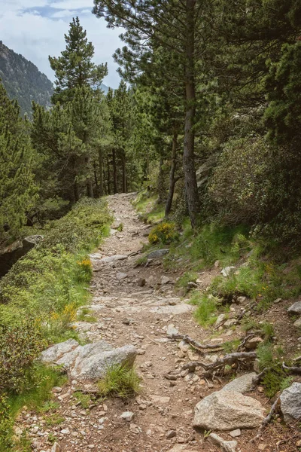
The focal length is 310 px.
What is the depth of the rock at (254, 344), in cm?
491.8
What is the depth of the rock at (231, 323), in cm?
604.3
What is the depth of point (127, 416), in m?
4.074
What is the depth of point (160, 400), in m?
4.531
